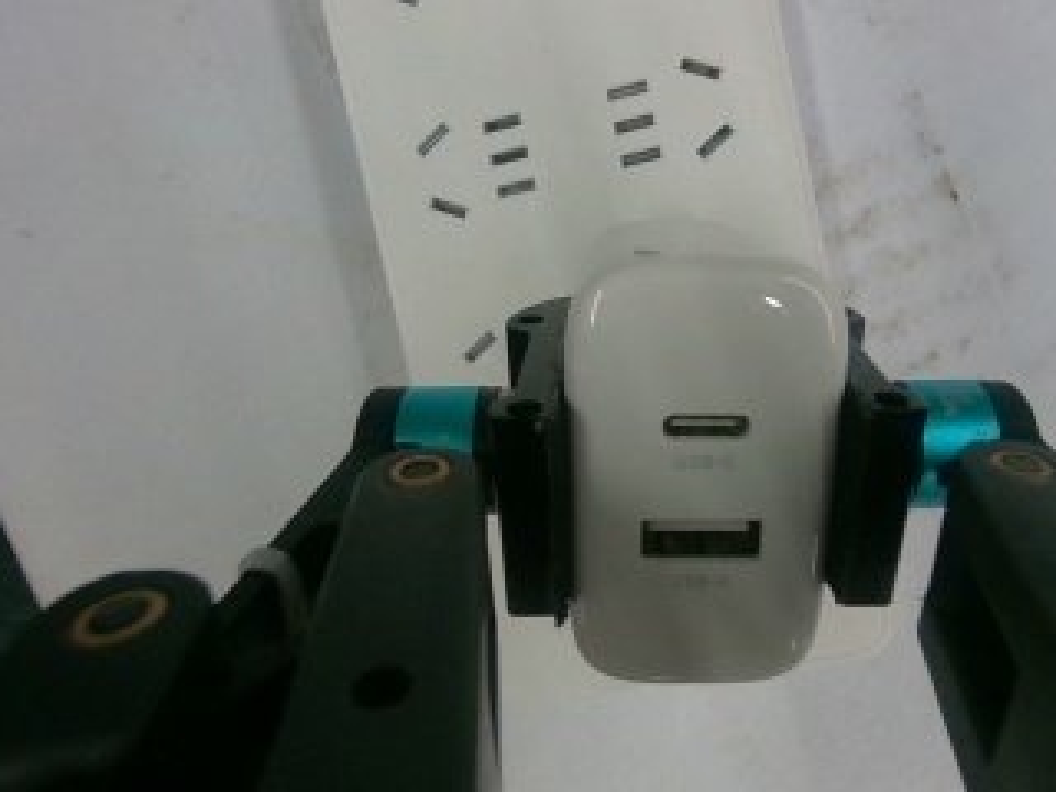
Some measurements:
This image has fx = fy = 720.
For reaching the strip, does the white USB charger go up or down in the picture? up
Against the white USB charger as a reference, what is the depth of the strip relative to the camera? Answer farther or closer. farther
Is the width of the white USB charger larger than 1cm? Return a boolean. true
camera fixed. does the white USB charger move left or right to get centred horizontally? left
